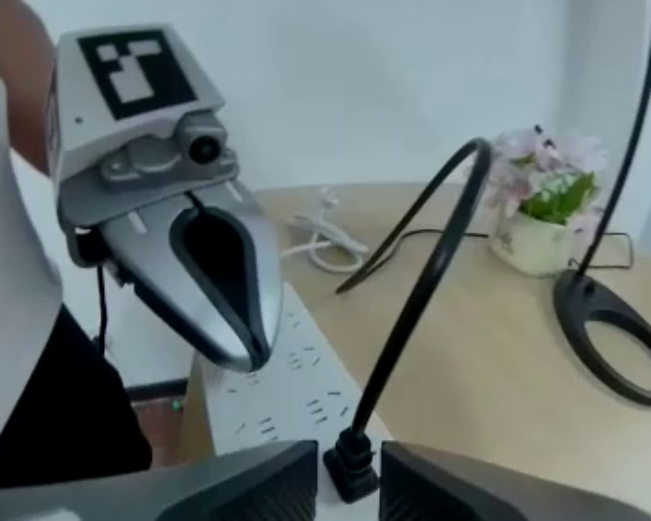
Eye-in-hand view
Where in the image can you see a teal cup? not visible
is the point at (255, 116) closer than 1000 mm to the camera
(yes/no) yes
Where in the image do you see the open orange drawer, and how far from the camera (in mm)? can't see any open orange drawer
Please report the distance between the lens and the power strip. 152 mm
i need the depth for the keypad not in view
